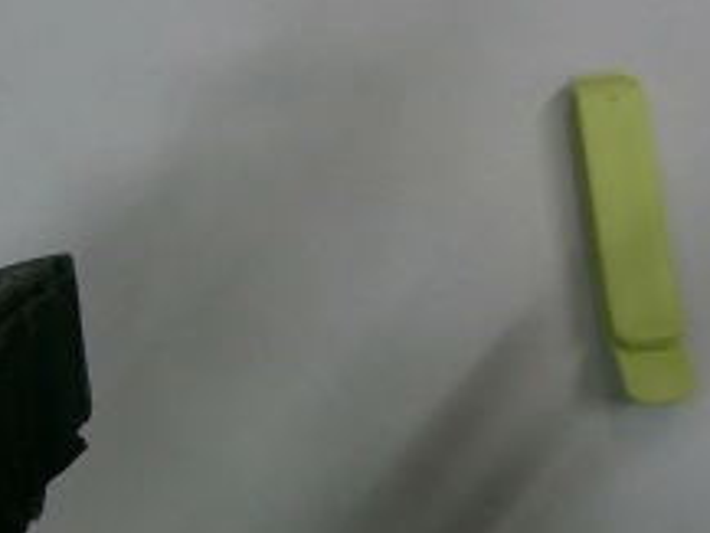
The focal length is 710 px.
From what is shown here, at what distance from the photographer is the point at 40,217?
0.157 m

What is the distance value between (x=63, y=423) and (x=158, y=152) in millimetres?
85

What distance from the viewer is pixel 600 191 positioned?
0.138 m

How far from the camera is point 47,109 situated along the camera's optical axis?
15.9 cm

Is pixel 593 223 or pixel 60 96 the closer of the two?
pixel 593 223

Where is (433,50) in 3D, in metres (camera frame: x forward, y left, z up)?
(0.155, -0.017, 0.047)

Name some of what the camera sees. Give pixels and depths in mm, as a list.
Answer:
- yellow-green clip [629, 256]: 136 mm

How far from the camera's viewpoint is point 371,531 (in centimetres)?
14.4

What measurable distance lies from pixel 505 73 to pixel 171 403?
10.1cm

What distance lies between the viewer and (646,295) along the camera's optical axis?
0.134 metres

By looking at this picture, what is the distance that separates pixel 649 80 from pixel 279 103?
0.263ft

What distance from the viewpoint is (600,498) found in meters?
0.141

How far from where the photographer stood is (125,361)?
0.497ft

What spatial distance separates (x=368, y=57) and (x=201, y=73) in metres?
0.037

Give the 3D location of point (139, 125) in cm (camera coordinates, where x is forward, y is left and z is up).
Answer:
(15.8, 4.8, 3.1)

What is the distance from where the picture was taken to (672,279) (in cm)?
13.5
